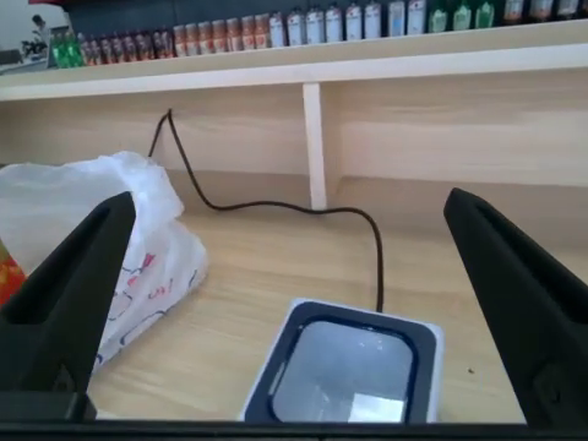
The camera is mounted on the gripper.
camera depth of the shopping bag at pixel (159, 250): 0.339 m.
camera depth of the spot at pixel (75, 50): 2.053 m.
camera depth of the spot at pixel (235, 172): 0.619 m.
camera depth of the scanner at pixel (344, 375): 0.216 m.
